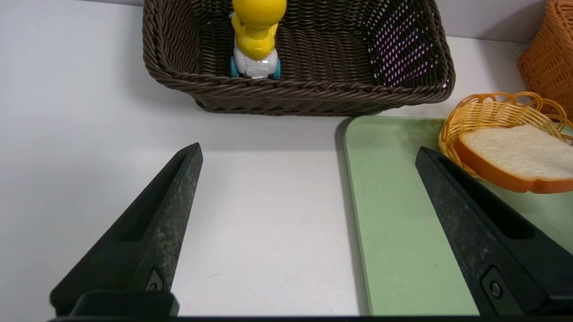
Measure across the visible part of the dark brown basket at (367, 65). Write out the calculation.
Physical span: about 29.6 cm
Edges: (143, 57), (451, 57)
Span in the image = 451 - 143 = 308 px
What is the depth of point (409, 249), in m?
0.316
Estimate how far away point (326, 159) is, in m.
0.343
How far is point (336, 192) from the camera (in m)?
0.329
